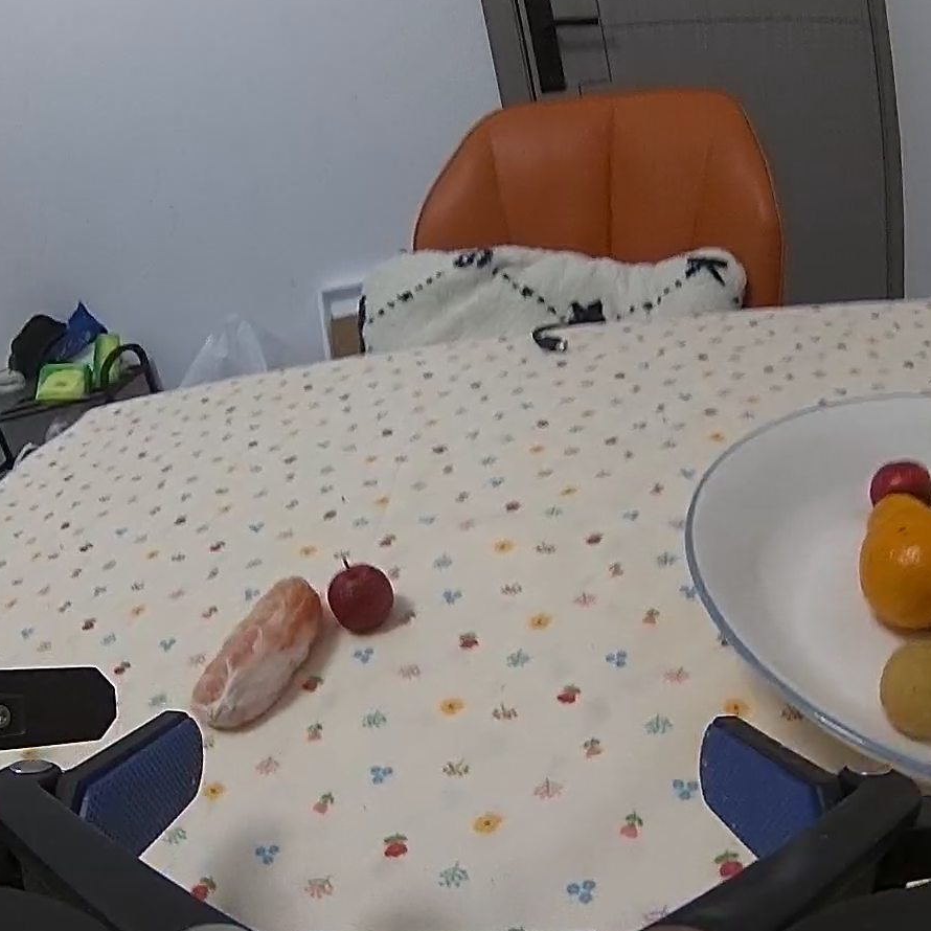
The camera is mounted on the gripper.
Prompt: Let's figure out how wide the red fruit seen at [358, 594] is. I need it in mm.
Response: Around 24 millimeters

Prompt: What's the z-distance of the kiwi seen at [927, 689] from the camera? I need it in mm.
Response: Around 172 millimeters

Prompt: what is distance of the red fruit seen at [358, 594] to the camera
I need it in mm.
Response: Around 278 millimeters

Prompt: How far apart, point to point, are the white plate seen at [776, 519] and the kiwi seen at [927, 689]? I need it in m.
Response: Around 0.10 meters

